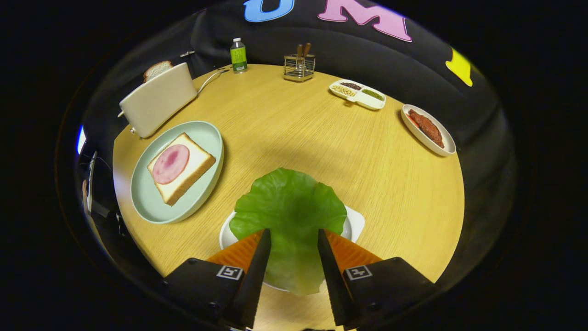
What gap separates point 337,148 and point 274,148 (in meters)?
0.101

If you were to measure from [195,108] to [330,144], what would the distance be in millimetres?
372

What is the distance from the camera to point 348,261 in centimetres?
8.4

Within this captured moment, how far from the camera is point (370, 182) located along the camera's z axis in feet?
0.652

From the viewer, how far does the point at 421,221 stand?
15.9cm

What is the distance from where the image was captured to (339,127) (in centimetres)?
26.5

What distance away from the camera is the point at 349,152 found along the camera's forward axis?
231 millimetres

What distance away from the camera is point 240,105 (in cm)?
30.4

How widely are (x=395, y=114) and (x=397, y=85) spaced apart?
0.233 m

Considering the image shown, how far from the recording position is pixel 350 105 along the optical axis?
1.025 feet

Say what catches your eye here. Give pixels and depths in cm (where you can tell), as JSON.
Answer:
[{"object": "oval dish", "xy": [428, 130]}, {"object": "wire caddy", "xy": [299, 67]}, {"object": "white tray", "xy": [356, 222], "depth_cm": 16.1}, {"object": "green bottle", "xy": [238, 55]}, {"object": "cream toaster", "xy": [155, 103]}, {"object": "pale green round plate", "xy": [142, 202]}]

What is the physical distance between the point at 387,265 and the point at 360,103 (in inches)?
14.24

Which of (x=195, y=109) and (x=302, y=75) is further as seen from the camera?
(x=302, y=75)

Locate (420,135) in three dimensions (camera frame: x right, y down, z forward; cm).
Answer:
(26.7, -8.9, 24.1)

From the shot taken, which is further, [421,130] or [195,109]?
[195,109]

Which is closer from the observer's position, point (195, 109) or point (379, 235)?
point (379, 235)

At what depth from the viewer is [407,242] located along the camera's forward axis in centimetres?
14.4

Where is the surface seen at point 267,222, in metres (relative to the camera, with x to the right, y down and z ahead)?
(-0.032, 0.062, 0.148)
